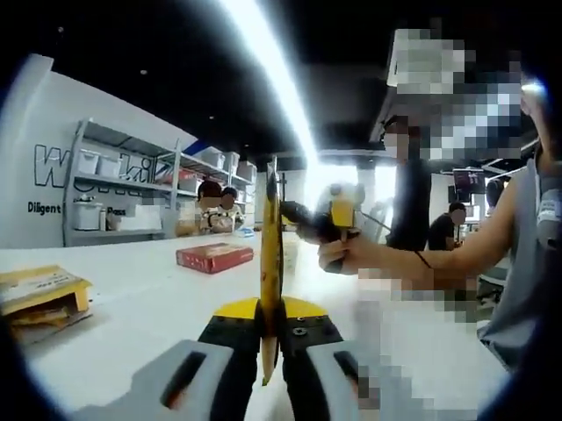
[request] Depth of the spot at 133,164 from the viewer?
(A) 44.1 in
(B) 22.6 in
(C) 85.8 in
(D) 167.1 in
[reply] C
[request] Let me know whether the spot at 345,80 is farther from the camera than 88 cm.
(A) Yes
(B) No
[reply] A
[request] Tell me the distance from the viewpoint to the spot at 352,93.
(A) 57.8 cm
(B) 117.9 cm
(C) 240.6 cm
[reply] C
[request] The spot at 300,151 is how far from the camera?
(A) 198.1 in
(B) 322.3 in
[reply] A
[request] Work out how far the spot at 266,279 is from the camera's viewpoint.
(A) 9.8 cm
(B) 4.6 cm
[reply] A
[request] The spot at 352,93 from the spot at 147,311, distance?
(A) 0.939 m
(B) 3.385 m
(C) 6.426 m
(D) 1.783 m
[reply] B
